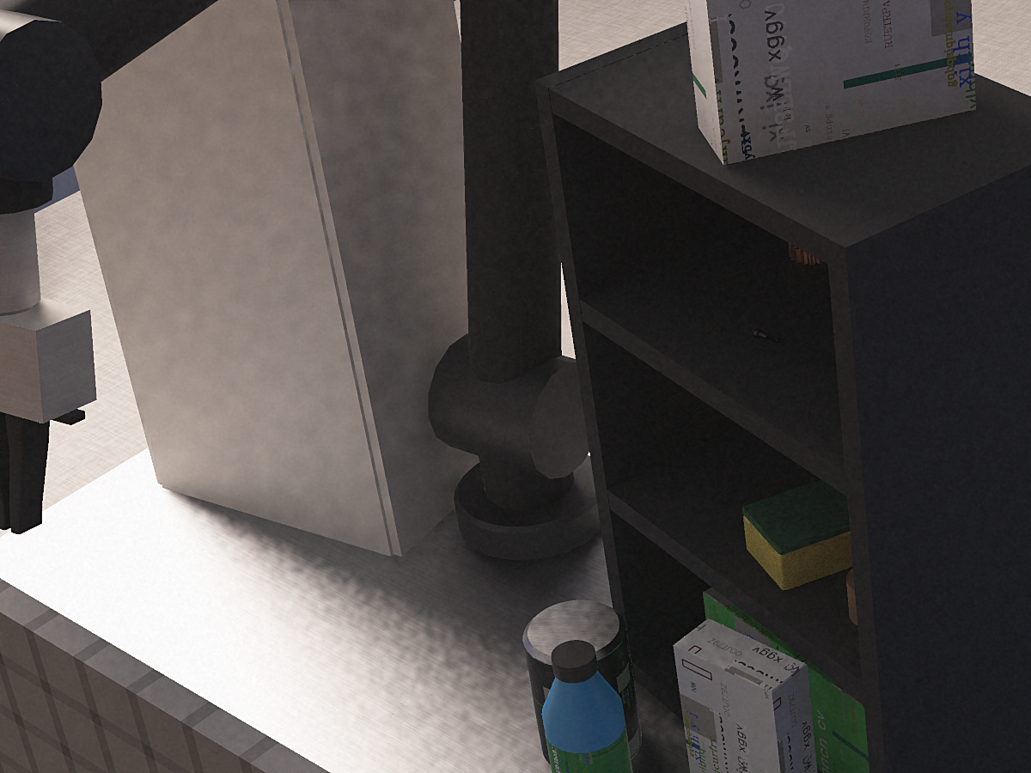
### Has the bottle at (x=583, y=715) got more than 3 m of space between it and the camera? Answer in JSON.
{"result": false}

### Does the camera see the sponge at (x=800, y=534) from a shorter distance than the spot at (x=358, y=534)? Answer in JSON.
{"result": true}

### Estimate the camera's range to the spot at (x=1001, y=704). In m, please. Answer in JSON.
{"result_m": 1.54}

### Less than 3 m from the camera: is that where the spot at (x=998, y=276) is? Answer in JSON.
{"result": true}

